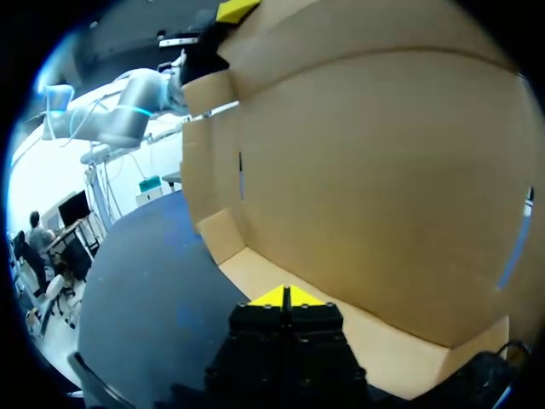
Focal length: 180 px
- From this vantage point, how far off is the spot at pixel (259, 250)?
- 16.8 centimeters
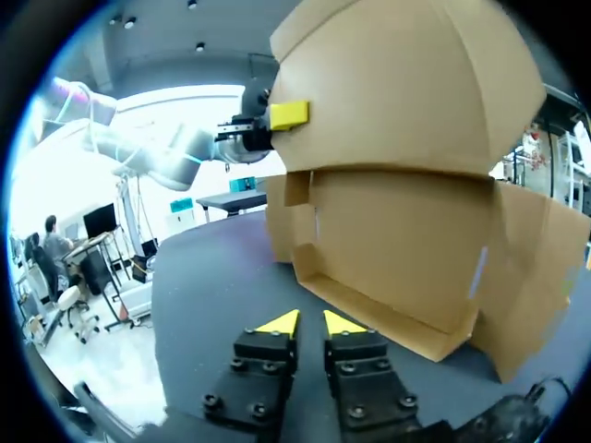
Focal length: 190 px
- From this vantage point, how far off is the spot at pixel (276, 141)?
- 20.6 centimeters
